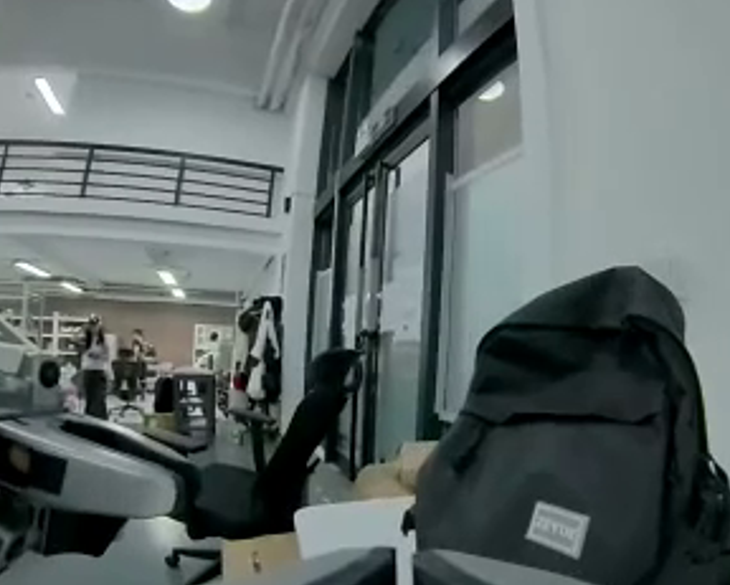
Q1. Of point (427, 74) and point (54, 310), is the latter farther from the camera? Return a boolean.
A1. true

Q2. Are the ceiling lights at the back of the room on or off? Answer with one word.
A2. On

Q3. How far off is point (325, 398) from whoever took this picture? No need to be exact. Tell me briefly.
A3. That's 4 feet.

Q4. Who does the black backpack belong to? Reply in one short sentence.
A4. The photo can't tell me who owns the backpack.

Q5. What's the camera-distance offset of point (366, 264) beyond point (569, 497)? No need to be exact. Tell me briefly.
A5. That's about 9 feet.

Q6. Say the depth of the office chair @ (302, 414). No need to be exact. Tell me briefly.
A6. Its depth is about 4 feet.

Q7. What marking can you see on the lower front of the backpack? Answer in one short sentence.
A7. It has a pale rectangular patch with blurry lettering on it.

